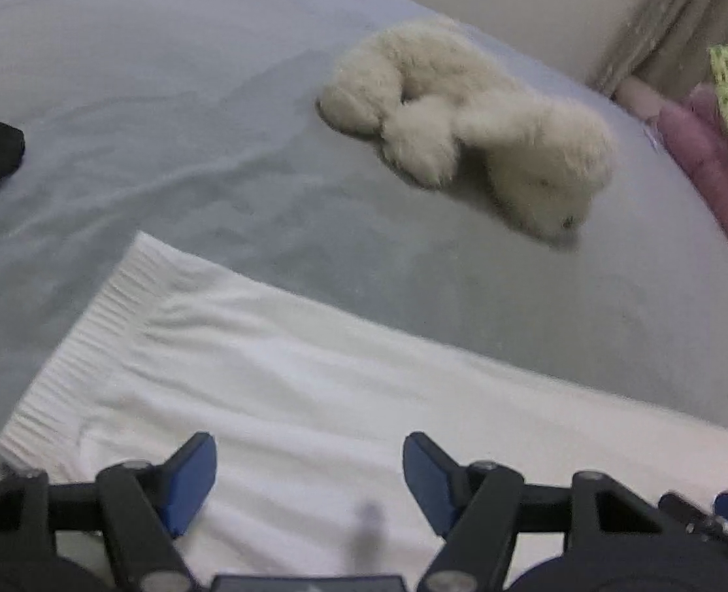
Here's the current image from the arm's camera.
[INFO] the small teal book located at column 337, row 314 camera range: no small teal book in view
[INFO] the spot at pixel column 614, row 383/the spot at pixel column 416, row 181 farther from lens: the spot at pixel column 416, row 181
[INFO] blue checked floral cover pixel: blue checked floral cover not visible
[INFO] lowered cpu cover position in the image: not in this picture
[INFO] sensor-to-spot at pixel column 106, row 119 distance: 30.6 centimeters
[INFO] the white garment located at column 313, row 389 camera depth: 20.5 centimeters
